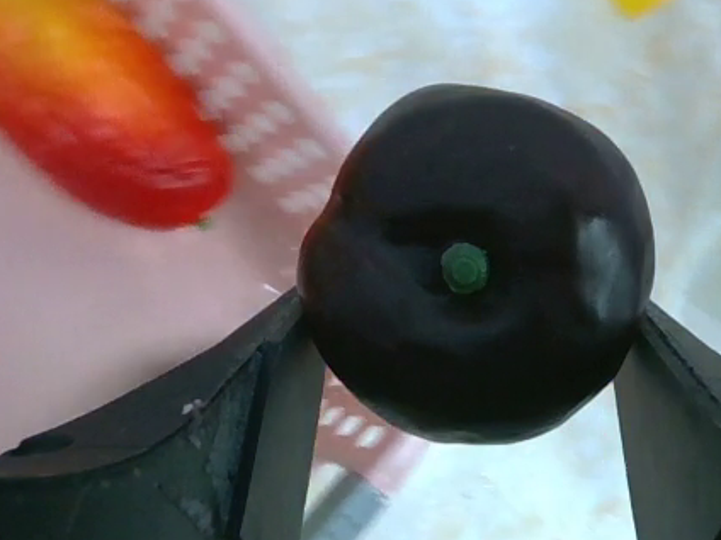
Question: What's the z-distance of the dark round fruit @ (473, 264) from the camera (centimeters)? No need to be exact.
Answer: about 11 cm

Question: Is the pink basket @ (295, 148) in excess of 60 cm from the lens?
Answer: no

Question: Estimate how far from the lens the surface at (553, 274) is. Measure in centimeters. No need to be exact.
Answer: about 11 cm

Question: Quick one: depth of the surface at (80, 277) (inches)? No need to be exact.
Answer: about 11 in

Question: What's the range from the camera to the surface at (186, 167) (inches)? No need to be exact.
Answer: about 10 in

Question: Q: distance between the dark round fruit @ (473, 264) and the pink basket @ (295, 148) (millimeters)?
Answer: about 160 mm

